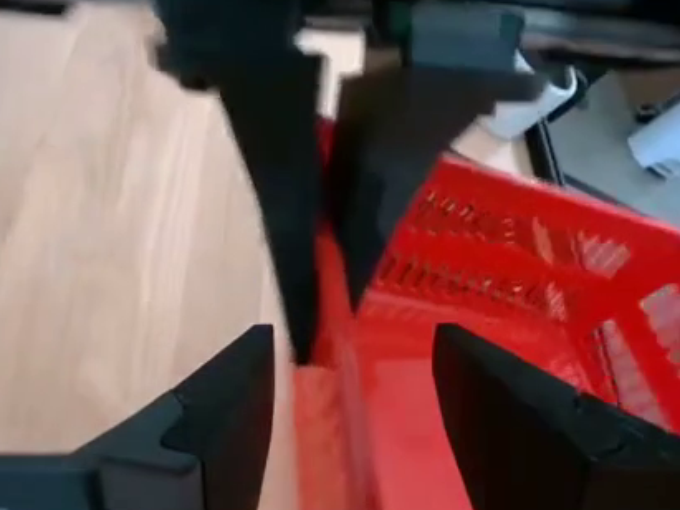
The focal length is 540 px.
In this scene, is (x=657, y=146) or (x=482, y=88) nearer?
(x=482, y=88)

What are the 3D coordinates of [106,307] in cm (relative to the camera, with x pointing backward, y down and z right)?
(-26.5, 2.7, -11.9)

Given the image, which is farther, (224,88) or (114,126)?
(114,126)

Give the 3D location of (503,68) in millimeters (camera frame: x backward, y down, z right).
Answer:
(-98, -33, 29)

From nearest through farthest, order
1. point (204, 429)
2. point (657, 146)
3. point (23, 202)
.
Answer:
point (204, 429), point (23, 202), point (657, 146)

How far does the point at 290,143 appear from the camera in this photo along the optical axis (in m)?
0.102

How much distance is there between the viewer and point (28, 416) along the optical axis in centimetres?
22.4

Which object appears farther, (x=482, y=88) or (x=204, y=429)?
(x=482, y=88)

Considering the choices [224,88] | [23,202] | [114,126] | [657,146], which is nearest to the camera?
[224,88]

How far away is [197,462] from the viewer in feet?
0.178

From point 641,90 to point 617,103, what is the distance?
0.205m

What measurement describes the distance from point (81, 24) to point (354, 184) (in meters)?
0.311

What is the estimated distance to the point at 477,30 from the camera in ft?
0.329

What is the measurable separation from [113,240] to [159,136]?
8.2 cm

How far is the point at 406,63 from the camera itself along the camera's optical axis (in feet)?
0.316

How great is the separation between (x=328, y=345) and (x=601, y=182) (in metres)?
2.843

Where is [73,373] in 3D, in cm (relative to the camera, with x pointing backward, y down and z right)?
(-24.2, 5.6, -12.5)

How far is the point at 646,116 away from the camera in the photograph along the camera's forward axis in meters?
3.280

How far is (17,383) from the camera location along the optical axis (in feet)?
0.745

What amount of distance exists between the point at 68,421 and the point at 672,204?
11.133 feet

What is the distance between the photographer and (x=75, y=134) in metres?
0.296

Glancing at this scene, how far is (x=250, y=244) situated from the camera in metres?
0.332

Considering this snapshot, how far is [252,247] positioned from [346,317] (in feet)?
0.736
